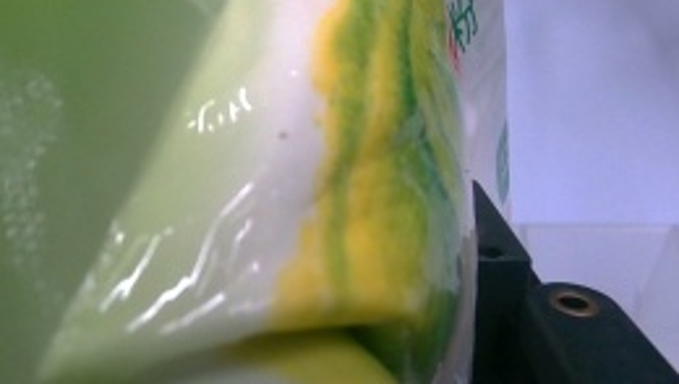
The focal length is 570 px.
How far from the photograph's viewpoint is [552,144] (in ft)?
1.076

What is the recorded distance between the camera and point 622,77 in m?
0.359

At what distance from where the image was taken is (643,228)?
21.5 centimetres

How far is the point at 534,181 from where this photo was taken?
31.0 cm

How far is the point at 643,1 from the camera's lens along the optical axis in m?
0.414

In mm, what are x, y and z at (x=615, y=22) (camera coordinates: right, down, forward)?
(194, -120, 404)

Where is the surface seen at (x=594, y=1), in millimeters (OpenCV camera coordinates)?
(190, -142, 427)

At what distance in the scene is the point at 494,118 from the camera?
0.136 meters

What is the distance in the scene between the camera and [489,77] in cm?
13.1

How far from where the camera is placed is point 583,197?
0.296 m

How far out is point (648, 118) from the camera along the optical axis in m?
0.328

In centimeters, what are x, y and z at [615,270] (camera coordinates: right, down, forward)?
(10.9, 3.1, 22.6)
